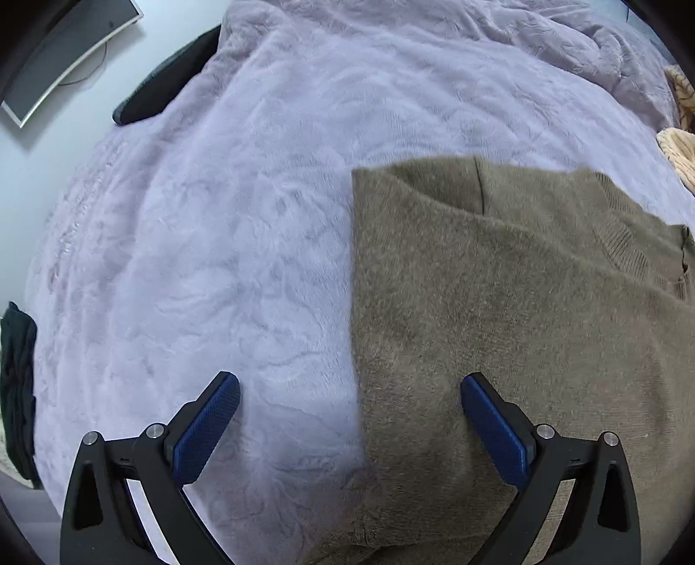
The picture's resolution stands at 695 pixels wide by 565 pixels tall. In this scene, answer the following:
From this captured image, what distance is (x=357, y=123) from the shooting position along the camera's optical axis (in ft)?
0.491

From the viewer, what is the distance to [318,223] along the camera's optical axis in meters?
0.127

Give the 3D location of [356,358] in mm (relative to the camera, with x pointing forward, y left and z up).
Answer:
(103, -3, -25)

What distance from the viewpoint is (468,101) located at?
0.151m

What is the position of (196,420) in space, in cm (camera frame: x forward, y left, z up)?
(7.1, 5.0, -4.1)

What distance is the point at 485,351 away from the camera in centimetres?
9.7

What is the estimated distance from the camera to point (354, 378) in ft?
0.339

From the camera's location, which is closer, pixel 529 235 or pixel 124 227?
pixel 529 235

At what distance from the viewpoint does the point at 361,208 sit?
113 millimetres

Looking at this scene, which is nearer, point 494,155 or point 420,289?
point 420,289

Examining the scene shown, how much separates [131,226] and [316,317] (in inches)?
7.12

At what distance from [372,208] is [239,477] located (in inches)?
5.33

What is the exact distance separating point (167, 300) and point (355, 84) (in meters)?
0.210

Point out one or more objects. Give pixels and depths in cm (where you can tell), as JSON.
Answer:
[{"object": "monitor", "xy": [65, 57]}, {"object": "brown knit sweater", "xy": [500, 326], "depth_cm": 9.9}, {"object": "lilac fleece blanket", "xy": [217, 239], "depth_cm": 13.4}]

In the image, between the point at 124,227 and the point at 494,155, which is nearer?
the point at 494,155

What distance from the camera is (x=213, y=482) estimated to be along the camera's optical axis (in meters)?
0.094

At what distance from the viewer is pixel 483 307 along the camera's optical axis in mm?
102

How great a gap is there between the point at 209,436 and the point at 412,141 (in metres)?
0.177
